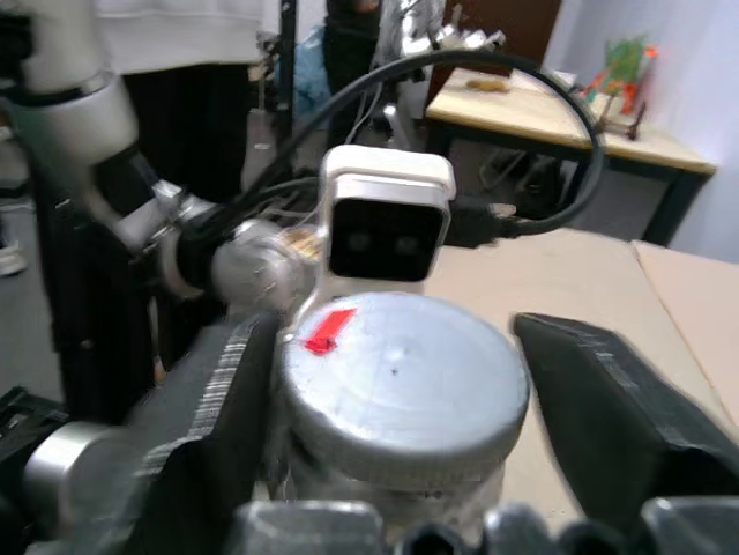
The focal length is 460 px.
Judging from the image, how far is the surface at (365, 445) from the surface at (365, 281)? Answer in cm. No need to be exact. Answer in a sentence.
Between the surface at (365, 445) and the surface at (365, 281), the distance is 11 centimetres.
camera to the surface at (169, 224) distance pls
Answer in cm. No need to be exact. Answer in a sentence.
Along the camera's viewing axis, the surface at (169, 224) is 30 centimetres out.
Pick the farther one: the surface at (375, 443) or the surface at (184, 249). Answer in a sentence.
Of the surface at (375, 443) and the surface at (184, 249), the one sitting further away is the surface at (184, 249).
Distance from the surface at (184, 249) to the surface at (364, 501)? Answer in cm. No need to be exact. Answer in a sentence.
From the surface at (364, 501) to the surface at (184, 249) it is 25 centimetres.
